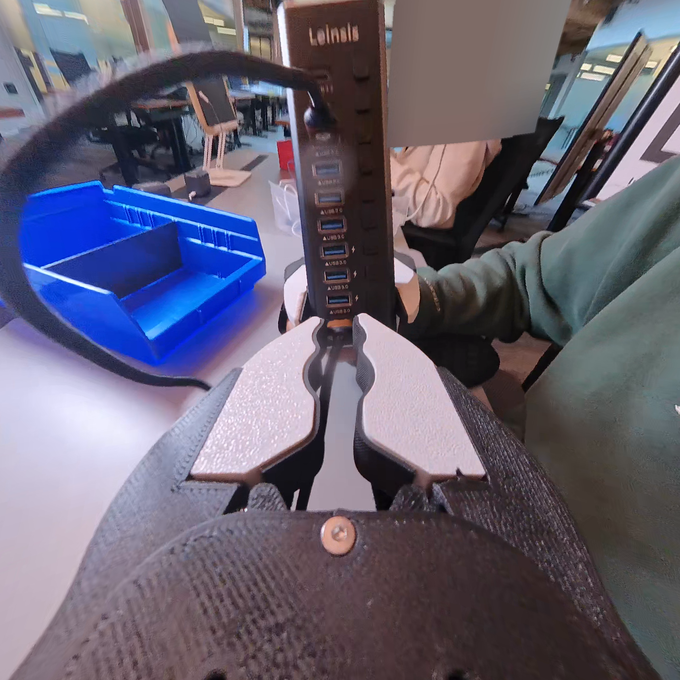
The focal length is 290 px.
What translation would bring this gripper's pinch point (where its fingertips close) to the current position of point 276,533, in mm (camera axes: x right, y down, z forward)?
(-11, 43, -95)

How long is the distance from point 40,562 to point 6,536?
34 mm

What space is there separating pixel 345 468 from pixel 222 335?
0.731ft

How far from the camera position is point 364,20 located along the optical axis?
0.121 metres

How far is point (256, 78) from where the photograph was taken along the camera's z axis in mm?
76

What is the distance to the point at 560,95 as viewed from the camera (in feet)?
14.882

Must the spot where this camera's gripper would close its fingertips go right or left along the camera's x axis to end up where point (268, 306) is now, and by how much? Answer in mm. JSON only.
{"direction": "left", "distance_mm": 104}

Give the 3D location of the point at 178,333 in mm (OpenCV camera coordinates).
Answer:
(-170, -7, 301)

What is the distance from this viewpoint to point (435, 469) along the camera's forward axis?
0.212 ft

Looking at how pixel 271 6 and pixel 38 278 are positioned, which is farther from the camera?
pixel 271 6

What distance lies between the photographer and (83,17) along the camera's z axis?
368.6 cm

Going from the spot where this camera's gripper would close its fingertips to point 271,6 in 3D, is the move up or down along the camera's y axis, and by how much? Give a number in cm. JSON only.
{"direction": "up", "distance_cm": 580.7}

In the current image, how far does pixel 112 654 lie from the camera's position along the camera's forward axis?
1.48 inches

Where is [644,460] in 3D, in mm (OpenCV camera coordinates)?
(184, 73, 172)

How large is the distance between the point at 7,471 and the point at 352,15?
1.206 ft

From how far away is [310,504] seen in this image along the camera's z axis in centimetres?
22.5

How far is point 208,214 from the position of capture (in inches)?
15.93

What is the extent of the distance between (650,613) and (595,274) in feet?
0.865

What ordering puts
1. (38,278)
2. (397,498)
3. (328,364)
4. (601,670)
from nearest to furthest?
(601,670), (397,498), (328,364), (38,278)

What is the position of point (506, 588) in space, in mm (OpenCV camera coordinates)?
(26, 38, 44)

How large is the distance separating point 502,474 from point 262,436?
0.057 meters

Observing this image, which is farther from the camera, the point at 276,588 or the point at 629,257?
the point at 629,257

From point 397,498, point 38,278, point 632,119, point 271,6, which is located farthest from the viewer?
point 271,6

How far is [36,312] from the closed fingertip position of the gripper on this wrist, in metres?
0.106

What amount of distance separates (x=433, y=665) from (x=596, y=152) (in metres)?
1.031

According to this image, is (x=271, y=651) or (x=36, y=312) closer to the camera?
(x=271, y=651)

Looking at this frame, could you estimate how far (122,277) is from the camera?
0.378m
